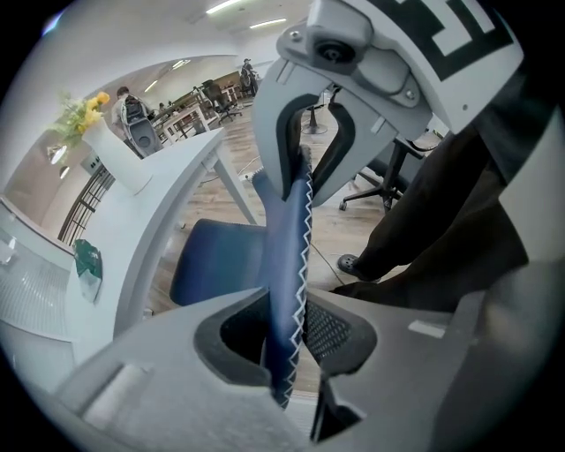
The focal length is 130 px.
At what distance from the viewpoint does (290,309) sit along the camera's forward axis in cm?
8.0

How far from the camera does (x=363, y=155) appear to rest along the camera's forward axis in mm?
85

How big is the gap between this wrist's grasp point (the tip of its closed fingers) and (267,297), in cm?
2.5

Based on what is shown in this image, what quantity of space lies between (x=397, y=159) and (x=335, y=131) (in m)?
1.571

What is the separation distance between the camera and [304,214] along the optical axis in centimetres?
11.2

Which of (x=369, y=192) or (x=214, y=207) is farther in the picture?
(x=214, y=207)

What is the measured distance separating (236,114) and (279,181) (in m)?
4.093

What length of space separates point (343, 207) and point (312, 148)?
92.7cm

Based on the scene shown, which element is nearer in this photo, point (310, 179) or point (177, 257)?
point (310, 179)

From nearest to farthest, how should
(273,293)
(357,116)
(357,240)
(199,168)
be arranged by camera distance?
(357,116) < (273,293) < (199,168) < (357,240)

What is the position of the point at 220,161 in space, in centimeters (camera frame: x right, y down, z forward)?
(-21.8, -21.9, 42.1)

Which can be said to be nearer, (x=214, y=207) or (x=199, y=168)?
(x=199, y=168)

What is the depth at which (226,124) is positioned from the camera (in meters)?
2.607

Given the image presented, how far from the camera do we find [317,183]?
0.112 m

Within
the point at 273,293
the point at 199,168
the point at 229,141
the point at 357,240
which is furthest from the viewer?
the point at 229,141

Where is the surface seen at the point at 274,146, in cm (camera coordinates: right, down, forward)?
(-0.5, -6.0, 9.6)

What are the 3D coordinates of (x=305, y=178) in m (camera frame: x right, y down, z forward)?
(0.020, -0.040, 0.113)

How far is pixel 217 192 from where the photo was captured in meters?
1.375

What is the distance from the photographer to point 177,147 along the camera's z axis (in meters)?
0.378

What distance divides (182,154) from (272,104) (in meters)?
0.413

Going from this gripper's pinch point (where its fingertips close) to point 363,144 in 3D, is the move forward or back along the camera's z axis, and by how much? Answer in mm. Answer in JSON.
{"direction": "back", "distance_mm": 31}

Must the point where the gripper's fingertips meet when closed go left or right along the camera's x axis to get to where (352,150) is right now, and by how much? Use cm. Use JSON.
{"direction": "right", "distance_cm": 4.5}

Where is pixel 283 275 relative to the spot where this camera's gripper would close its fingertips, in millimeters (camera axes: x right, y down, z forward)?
(-6, -14, -14)

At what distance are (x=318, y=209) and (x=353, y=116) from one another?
3.305ft

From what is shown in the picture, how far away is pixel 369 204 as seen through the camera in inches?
38.16

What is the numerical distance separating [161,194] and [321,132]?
79.10 inches

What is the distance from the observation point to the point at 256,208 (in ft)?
3.863
